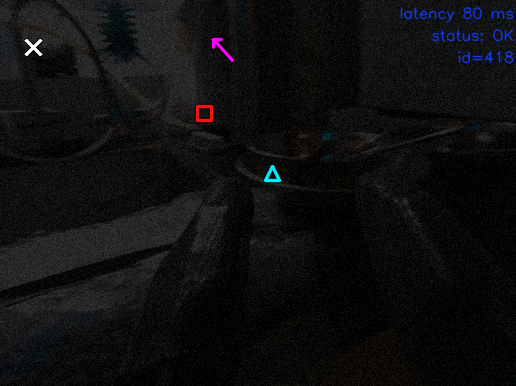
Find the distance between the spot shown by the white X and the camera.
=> About 538 millimetres
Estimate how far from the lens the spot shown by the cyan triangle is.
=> About 290 millimetres
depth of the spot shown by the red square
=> About 584 millimetres
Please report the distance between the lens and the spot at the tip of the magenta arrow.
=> About 532 millimetres
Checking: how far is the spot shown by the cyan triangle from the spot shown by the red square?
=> About 336 millimetres
